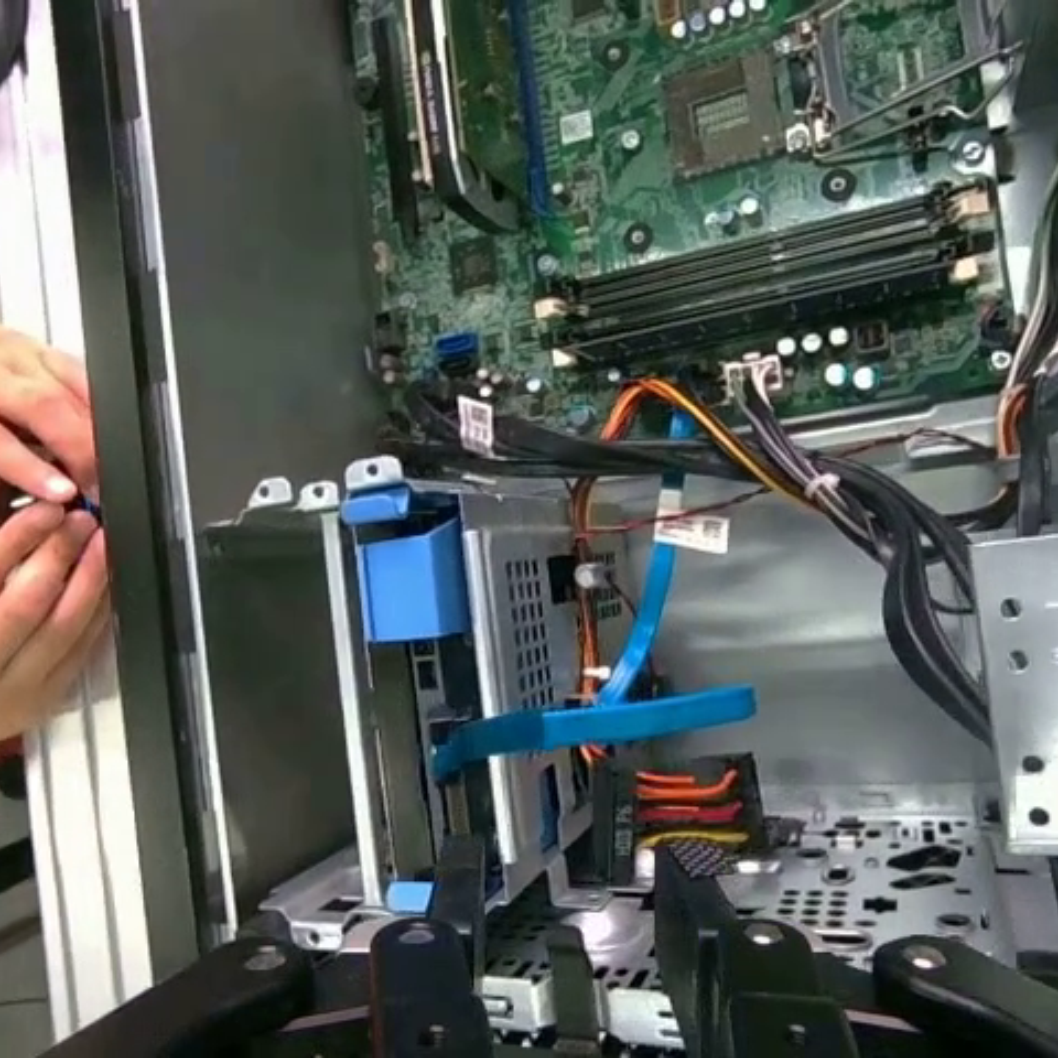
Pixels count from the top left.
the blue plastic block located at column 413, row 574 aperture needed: 0.027m.
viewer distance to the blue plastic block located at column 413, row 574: 0.227m.
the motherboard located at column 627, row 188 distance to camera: 0.346m.
